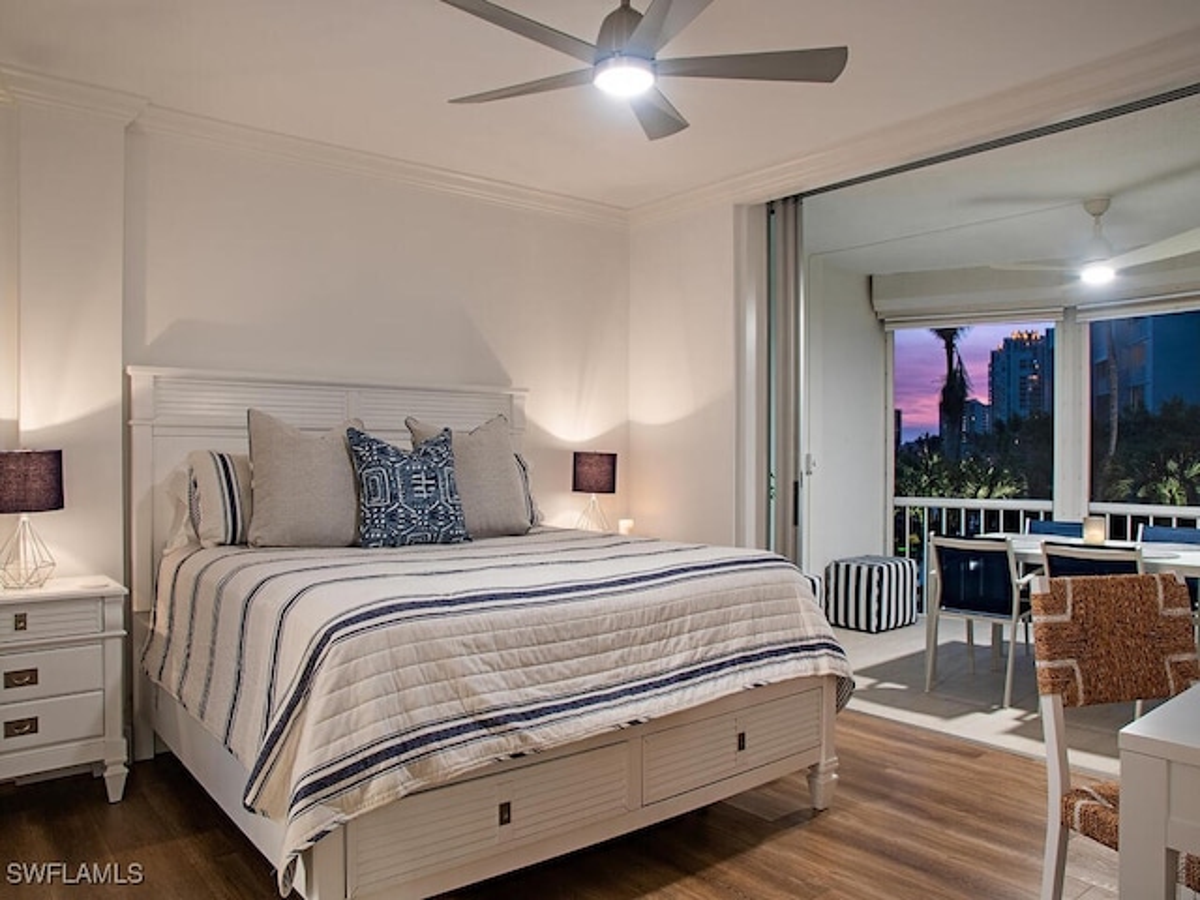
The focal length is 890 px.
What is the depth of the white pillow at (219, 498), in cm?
335.0
